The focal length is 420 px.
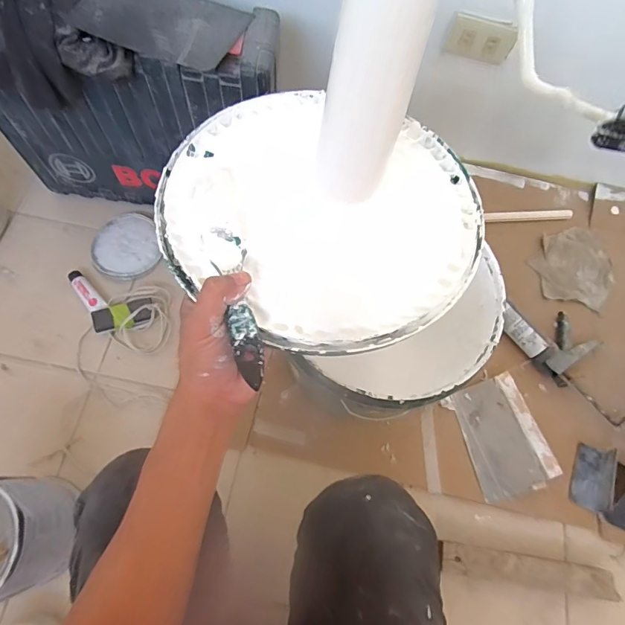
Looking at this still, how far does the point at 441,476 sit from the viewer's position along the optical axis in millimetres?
785

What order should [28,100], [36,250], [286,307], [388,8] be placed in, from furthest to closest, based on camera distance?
[36,250] > [28,100] > [286,307] > [388,8]

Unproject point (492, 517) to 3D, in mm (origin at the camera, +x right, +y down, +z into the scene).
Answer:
(332, 377, 764)

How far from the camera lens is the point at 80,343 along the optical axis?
0.832 metres

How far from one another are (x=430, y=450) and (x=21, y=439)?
76.3 cm

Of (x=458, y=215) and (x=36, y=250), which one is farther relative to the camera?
(x=36, y=250)

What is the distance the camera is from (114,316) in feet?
2.691

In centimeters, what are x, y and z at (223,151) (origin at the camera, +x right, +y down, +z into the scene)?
(-9.0, -16.3, 42.0)

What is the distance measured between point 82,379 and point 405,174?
71.8cm

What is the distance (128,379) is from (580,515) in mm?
900

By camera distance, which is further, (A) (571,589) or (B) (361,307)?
(A) (571,589)

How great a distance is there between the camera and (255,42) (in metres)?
0.596

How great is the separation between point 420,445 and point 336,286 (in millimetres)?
549

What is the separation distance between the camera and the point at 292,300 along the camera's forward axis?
35.0 cm

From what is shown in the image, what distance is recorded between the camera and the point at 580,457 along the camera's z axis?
825mm

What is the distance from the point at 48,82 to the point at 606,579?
3.895ft

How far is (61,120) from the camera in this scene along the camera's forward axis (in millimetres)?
701

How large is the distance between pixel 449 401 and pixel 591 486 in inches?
11.82

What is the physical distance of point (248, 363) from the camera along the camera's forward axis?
0.997 feet

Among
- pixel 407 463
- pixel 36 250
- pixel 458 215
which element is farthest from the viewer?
pixel 36 250

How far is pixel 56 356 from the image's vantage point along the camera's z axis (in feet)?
2.708

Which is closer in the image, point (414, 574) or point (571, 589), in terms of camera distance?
point (414, 574)

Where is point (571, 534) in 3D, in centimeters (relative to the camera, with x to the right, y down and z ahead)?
(48.5, 41.7, 77.9)
